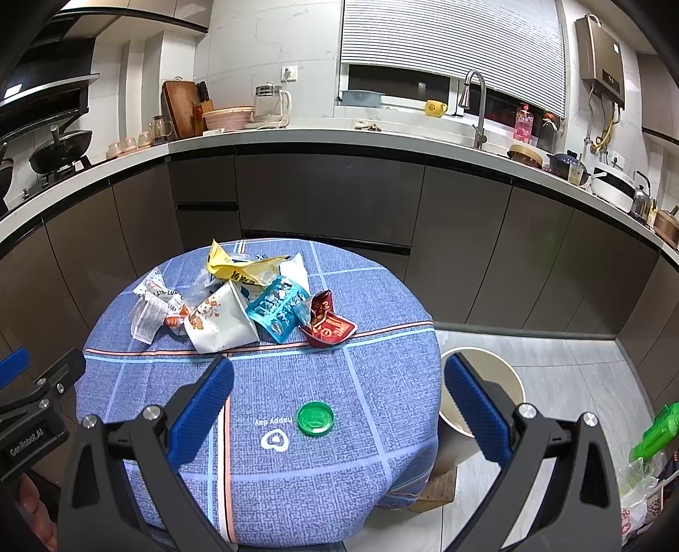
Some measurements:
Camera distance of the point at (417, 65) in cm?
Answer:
99.1 cm
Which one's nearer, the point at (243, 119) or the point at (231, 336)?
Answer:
The point at (231, 336)
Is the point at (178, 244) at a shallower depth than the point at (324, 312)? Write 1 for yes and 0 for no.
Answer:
0
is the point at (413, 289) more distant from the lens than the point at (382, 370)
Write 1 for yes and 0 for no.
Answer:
1
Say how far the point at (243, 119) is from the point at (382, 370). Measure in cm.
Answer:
133.2 cm
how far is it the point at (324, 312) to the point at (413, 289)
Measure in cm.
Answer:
75.4 cm
